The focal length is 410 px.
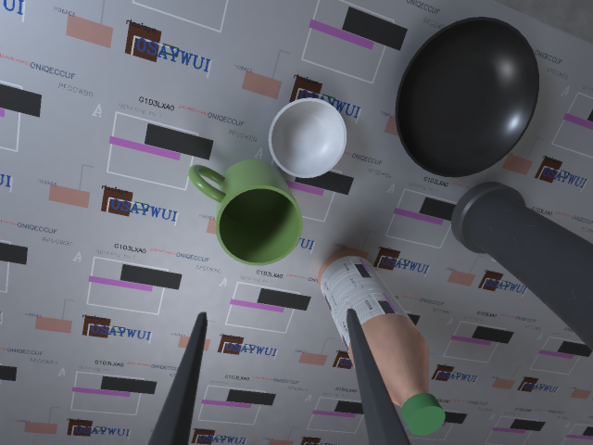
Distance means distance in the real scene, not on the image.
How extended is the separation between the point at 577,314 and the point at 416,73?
26.5 cm

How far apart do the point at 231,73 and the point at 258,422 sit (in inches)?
18.44

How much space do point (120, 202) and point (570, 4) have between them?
1.354 meters

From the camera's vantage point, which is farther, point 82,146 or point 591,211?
point 591,211

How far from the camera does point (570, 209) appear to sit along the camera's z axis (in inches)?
21.02

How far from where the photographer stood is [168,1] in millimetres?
368

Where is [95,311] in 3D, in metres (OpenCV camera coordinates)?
(-0.233, 0.103, 0.472)

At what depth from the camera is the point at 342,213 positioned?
479 millimetres

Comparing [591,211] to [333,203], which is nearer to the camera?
[333,203]

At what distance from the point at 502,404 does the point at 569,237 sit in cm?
41.0

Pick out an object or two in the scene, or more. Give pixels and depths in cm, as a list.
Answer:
- mug (252, 213): 45.5 cm
- bottle (383, 335): 35.5 cm
- bowl (307, 137): 43.3 cm

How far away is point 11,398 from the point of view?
0.497m

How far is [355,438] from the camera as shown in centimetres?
62.9

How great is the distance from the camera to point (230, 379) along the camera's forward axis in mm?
544

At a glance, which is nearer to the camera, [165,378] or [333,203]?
[333,203]

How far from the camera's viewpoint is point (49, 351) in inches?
18.98

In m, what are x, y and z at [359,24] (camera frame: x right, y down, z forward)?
(0.062, -0.196, 0.403)

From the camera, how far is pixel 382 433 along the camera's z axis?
99 millimetres
